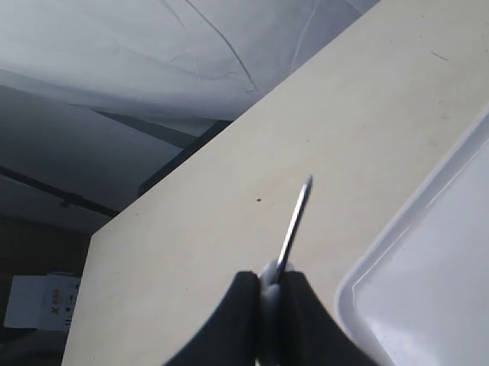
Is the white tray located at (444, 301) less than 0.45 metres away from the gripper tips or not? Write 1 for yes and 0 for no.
1
